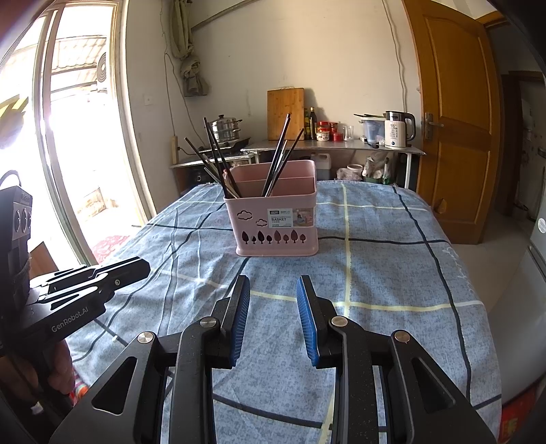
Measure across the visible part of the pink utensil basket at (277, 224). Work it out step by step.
Physical size ≈ 13.9 cm
Opposite edges: (227, 210), (315, 207)
Size in pixels = sqrt((315 - 227)^2 + (210 - 207)^2) = 88 px
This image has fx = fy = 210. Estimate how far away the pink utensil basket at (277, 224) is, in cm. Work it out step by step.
Distance from the camera = focal length * physical size / size in pixels = 210 * 13.9 / 88 = 33.2 cm
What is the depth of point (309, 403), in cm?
14.8
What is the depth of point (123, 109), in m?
1.049
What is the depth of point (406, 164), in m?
1.267
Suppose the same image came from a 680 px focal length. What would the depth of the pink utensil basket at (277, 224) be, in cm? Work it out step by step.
Distance from the camera = focal length * physical size / size in pixels = 680 * 13.9 / 88 = 107.4 cm
